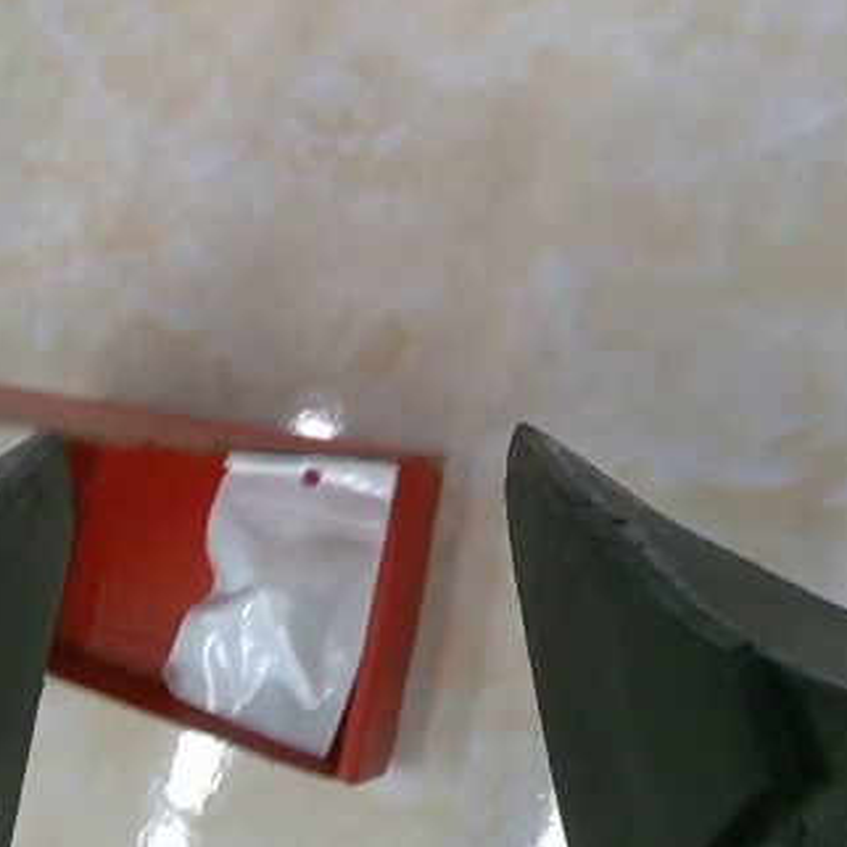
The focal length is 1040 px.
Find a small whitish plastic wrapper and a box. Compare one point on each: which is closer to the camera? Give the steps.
Small whitish plastic wrapper: pixel (267, 653), depth ≈ 29.2 cm
Box: pixel (143, 465), depth ≈ 33.1 cm
Comparison: 29.2 < 33.1
Closer to the camera: small whitish plastic wrapper
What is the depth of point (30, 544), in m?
0.125
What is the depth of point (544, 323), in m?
0.279
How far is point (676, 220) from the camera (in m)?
0.268
